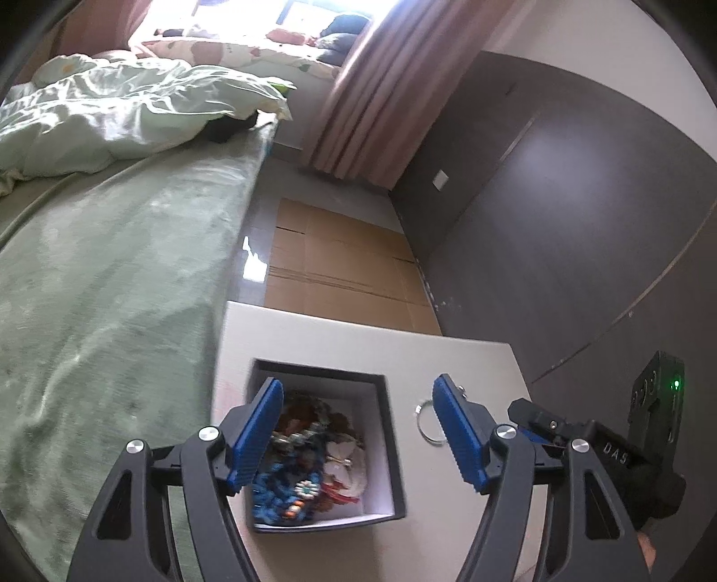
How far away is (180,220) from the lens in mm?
295

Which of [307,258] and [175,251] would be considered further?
[307,258]

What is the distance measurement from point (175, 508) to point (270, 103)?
29.25 inches

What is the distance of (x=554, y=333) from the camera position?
0.646m

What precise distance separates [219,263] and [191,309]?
86mm

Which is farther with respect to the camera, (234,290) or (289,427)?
(234,290)

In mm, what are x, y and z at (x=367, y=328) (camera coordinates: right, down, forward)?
(11, 25, 322)

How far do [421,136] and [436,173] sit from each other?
1.011 ft

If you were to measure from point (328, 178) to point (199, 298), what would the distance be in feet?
4.932

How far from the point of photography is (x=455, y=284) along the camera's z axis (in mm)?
1077

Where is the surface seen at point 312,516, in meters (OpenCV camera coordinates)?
(-0.034, 0.153, 0.157)

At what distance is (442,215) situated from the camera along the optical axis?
47.34 inches

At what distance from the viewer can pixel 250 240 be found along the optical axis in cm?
96.0

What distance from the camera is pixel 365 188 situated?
165.5cm

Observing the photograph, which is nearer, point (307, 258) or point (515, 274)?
point (515, 274)

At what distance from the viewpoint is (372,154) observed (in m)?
1.417

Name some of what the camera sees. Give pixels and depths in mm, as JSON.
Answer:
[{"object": "black box", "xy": [385, 448], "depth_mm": 186}]

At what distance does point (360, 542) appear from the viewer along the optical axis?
167mm
